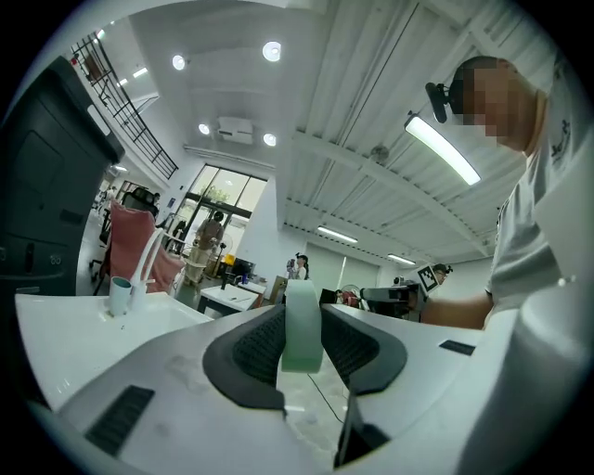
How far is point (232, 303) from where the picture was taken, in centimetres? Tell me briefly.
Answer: Point (232, 303) lies at roughly 96.8 centimetres from the camera.
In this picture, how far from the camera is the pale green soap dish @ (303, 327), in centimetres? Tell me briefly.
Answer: The camera is separated from the pale green soap dish @ (303, 327) by 9.4 centimetres.
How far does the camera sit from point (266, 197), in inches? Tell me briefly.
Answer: From the viewpoint of this photo, point (266, 197) is 214.1 inches away.
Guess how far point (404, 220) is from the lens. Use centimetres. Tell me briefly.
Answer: The camera sees point (404, 220) at a depth of 261.8 centimetres.
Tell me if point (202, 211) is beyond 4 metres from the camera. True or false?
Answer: true
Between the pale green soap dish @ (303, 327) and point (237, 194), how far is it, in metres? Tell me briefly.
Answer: Measured point to point, point (237, 194) and the pale green soap dish @ (303, 327) are 6.315 metres apart.
